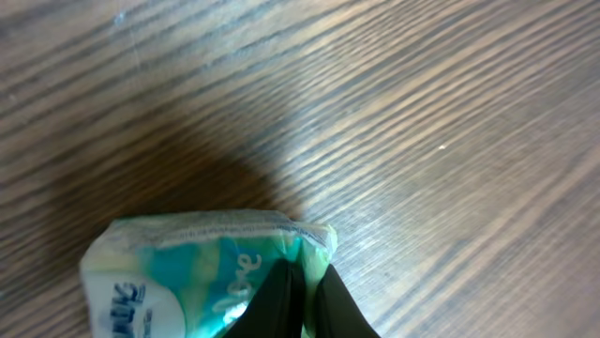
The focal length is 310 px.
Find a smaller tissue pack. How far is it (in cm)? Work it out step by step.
Pixel: (175, 267)
Opposite edges: (83, 279), (324, 270)
Apparent size = √((324 - 83)² + (279 - 270)²) = 241 px
Actual size ≈ 6.7 cm
Distance from the camera = focal length × actual size / apparent size = 310 × 6.7 / 241 = 8.6 cm
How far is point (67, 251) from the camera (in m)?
0.10
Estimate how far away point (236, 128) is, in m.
0.10
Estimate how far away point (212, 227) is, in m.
0.09
